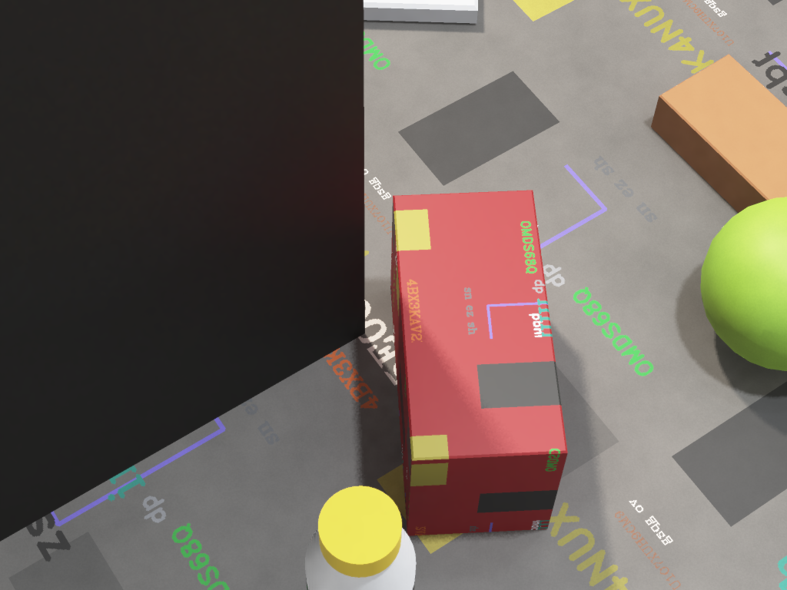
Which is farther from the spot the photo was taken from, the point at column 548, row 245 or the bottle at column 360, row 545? The point at column 548, row 245
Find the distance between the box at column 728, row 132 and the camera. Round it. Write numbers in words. Seventy-four centimetres
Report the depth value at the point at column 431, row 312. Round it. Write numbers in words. Sixty-two centimetres
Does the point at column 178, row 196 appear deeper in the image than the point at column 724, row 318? No
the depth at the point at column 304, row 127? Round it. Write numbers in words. Fifty-five centimetres
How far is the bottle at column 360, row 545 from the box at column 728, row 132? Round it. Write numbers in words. Thirty-three centimetres
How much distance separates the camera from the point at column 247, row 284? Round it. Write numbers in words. Sixty-one centimetres
